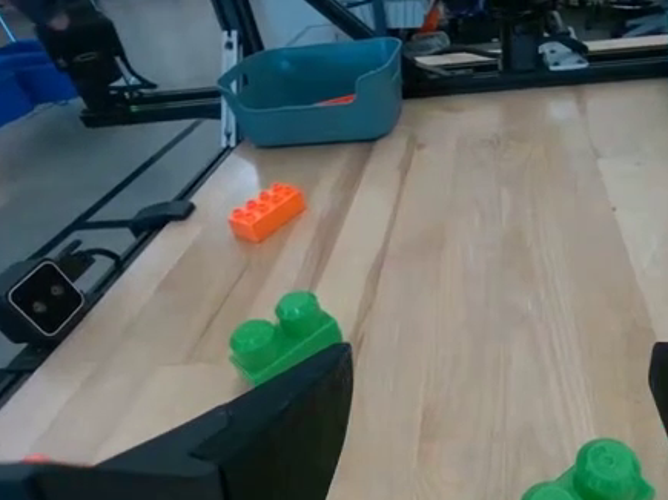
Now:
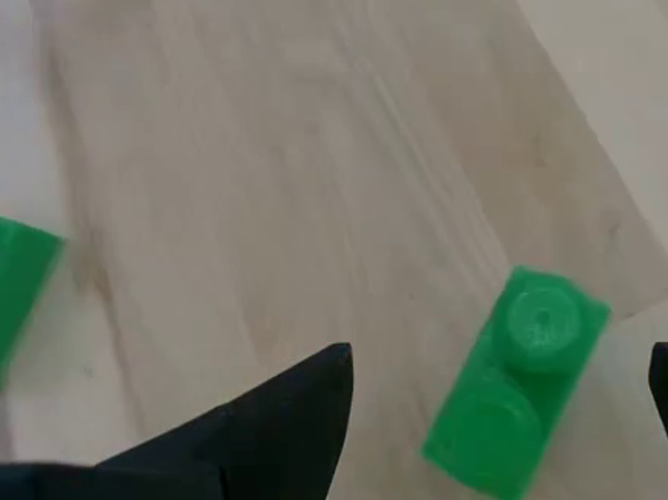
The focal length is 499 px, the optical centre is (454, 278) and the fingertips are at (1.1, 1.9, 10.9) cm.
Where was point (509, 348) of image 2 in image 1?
[581, 470]
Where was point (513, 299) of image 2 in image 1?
[593, 447]
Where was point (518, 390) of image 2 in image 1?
out of view
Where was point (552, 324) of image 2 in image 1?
[612, 464]
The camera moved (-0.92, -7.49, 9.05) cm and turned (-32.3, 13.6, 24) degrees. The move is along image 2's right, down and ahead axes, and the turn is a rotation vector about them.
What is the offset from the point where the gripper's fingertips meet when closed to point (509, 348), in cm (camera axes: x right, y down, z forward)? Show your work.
In image 1: (581, 470)
Lens distortion: small
Without the rotation = (581, 470) rotated by (32.3, -13.6, -24) degrees = (463, 144)
Disparity in y = 144 − 348 = -204 px
Pixels from centre = 144 − 278 = -134 px
Depth = (focal length × move down − pixels from centre × move ahead) ÷ disparity = (499 × (-7.49) − (-134) × 9.05) ÷ (-204) = (-3737.51 − (-1212.7)) ÷ (-204) = -2524.81 ÷ (-204) = 12.4 cm
Right of the camera = (x − centre x) × depth ÷ focal length = (509 − 454) × 12.4 ÷ 499 = 1.4 cm
Down from the camera = (y − centre y) × depth ÷ focal length = (348 − 278) × 12.4 ÷ 499 = 1.7 cm
From the fingertips = (right, down, depth) − fingertips = (1.4, 1.7, 12.4) − (1.1, 1.9, 10.9) = (0.3, -0.2, 1.5) cm
Between the fingers? maybe
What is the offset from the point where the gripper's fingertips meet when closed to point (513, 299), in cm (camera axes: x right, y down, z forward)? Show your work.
In image 1: (593, 447)
Lens distortion: small
Without the rotation = (593, 447) rotated by (32.3, -13.6, -24) degrees = (467, 119)
Disparity in y = 119 − 299 = -180 px
Pixels from centre = 119 − 278 = -159 px
Depth = (focal length × move down − pixels from centre × move ahead) ÷ disparity = (499 × (-7.49) − (-159) × 9.05) ÷ (-180) = (-3737.51 − (-1438.95)) ÷ (-180) = -2298.56 ÷ (-180) = 12.8 cm
Right of the camera = (x − centre x) × depth ÷ focal length = (513 − 454) × 12.8 ÷ 499 = 1.5 cm
Down from the camera = (y − centre y) × depth ÷ focal length = (299 − 278) × 12.8 ÷ 499 = 0.5 cm
From the fingertips = (right, down, depth) − fingertips = (1.5, 0.5, 12.8) − (1.1, 1.9, 10.9) = (0.4, -1.4, 1.9) cm
Between the fingers? no
